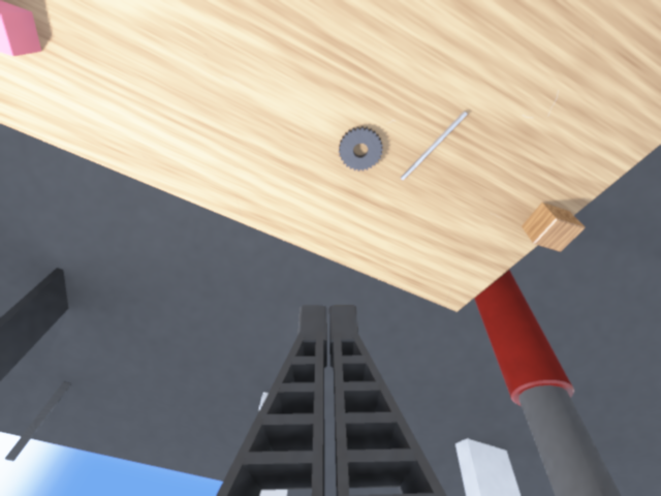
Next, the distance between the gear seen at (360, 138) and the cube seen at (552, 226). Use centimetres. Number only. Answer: 19.3
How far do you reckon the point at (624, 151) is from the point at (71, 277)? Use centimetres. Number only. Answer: 197.4
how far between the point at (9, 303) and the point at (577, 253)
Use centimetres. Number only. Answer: 276.1
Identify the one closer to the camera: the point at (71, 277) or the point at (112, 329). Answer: point at (71, 277)
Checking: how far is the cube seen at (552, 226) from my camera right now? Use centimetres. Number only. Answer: 28.5
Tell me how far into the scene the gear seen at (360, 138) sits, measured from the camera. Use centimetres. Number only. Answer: 27.1
